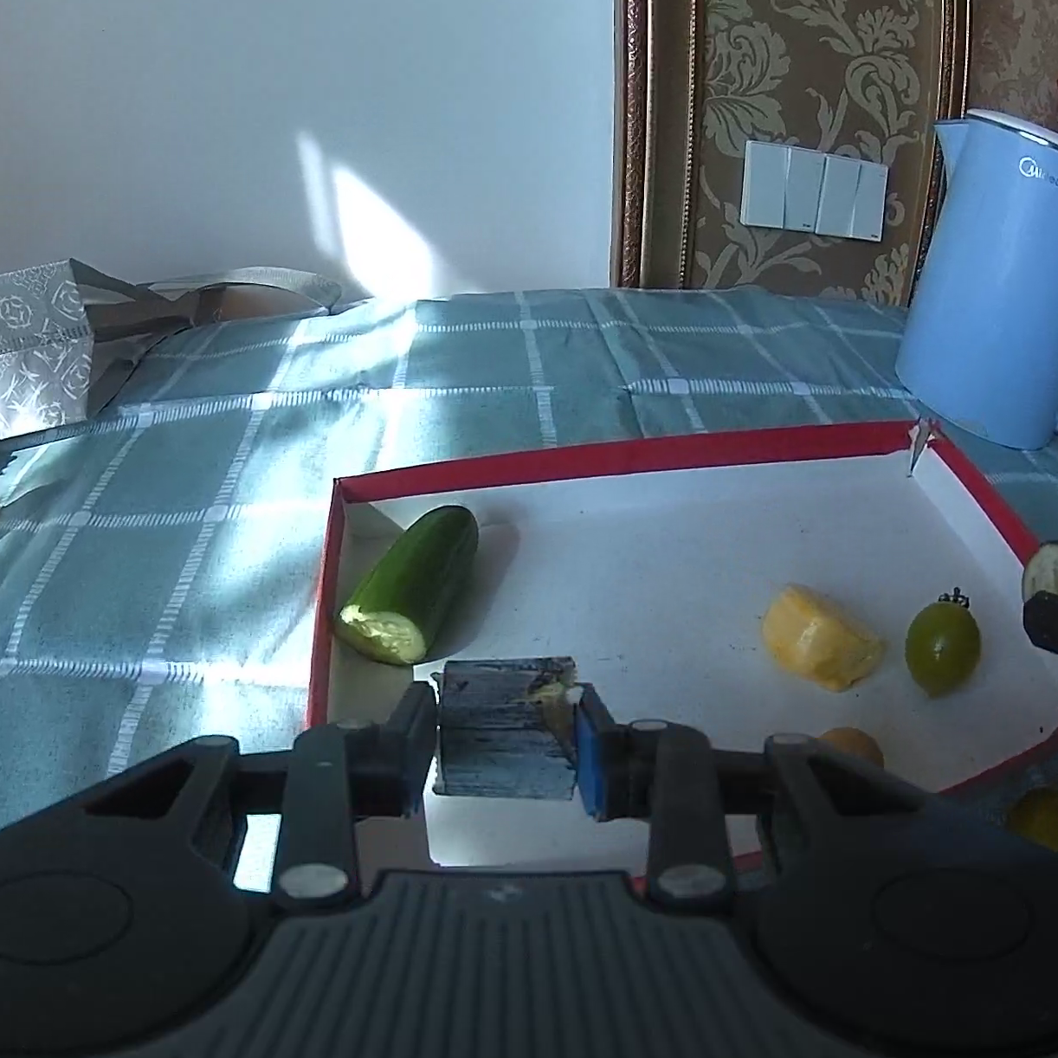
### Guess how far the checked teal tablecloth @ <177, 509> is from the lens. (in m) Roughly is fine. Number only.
0.32

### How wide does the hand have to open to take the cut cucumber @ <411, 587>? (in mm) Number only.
35

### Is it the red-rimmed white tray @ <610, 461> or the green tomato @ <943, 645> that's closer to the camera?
green tomato

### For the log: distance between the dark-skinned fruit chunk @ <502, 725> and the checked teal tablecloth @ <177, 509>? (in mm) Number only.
265

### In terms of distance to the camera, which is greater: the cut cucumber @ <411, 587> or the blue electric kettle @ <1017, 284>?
blue electric kettle

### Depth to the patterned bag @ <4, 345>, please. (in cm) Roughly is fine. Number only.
36

